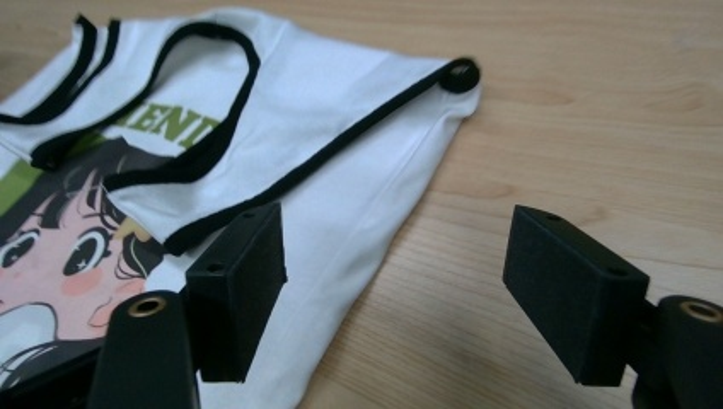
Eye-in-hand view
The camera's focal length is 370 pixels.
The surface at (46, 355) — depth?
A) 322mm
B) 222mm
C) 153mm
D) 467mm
C)
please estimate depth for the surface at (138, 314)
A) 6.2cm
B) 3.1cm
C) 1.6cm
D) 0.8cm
A)
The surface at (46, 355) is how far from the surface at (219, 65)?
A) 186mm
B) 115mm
A)
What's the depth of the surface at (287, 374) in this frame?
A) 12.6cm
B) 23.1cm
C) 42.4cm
A)
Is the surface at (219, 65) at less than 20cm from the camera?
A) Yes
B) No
B)
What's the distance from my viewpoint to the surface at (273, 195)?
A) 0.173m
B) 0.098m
A)
